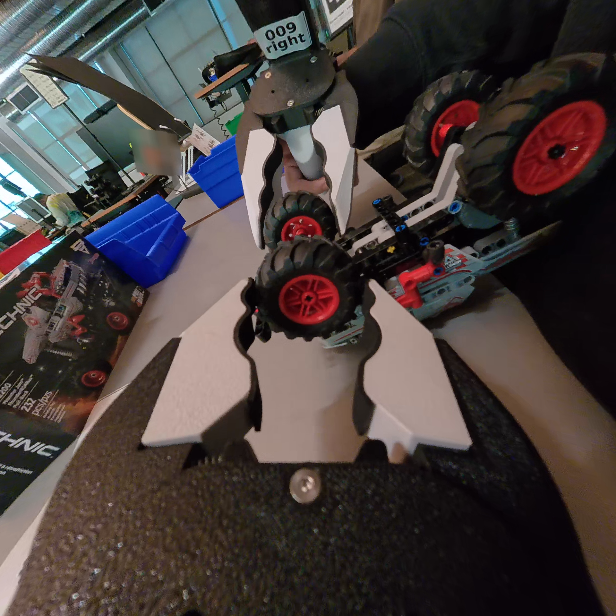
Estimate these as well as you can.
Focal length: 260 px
From the camera, pixel (74, 38) is more distant than pixel (246, 303) by 417 cm.
Looking through the camera, pixel (205, 286) is about 40 cm away.
Pixel (549, 310) is at a depth of 15 cm.
Pixel (12, 85) sits 453 cm from the camera.
The distance from the camera to pixel (304, 74) exceeds that to pixel (546, 266) by 5 cm.
From pixel (304, 74) to pixel (549, 310) it is 25 cm.
The estimated distance from pixel (74, 38) to pixel (546, 266) is 726 cm.
